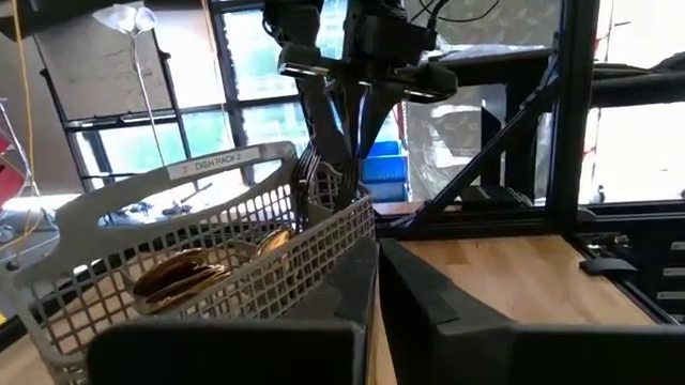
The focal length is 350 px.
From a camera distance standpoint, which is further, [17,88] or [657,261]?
[17,88]

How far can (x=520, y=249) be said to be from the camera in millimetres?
506

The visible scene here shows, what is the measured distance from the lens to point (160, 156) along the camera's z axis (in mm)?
3124

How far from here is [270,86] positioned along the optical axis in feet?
9.849

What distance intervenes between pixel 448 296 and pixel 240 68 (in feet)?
10.558

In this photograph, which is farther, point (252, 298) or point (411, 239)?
point (411, 239)

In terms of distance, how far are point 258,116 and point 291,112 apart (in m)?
0.299

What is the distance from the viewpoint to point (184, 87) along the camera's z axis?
292.2 centimetres

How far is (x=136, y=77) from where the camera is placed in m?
2.859

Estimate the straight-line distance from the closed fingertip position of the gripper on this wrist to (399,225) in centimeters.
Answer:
46.6

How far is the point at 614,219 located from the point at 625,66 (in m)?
0.493

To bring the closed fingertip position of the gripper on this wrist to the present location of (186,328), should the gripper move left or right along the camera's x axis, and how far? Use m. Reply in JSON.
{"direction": "left", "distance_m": 0.026}

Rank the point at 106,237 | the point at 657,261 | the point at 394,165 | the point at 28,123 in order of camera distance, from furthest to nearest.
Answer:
the point at 28,123
the point at 394,165
the point at 657,261
the point at 106,237

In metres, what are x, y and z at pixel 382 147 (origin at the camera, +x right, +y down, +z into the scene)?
(0.266, -0.351, 2.508)

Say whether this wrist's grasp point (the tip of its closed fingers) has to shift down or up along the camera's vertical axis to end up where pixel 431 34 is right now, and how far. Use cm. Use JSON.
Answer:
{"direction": "up", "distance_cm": 16.1}

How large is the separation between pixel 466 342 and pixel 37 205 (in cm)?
399.0

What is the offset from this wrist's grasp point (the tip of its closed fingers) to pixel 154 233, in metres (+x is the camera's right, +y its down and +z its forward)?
(-0.173, 0.013, 0.184)

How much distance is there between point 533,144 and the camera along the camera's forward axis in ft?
2.627

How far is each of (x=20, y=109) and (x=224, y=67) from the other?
5.598 ft

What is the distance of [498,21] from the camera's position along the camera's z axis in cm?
196.7

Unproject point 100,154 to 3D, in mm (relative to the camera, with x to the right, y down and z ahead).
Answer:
(-2248, -376, 3139)

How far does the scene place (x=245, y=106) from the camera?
119.09 inches

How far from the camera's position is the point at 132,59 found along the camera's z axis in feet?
9.217

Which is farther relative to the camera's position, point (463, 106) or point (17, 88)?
point (17, 88)

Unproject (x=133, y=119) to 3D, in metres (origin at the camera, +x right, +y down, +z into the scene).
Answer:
(-1.845, -0.663, 2.983)

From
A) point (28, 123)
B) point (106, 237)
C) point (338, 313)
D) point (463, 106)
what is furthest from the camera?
point (28, 123)

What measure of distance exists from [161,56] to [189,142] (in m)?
0.736
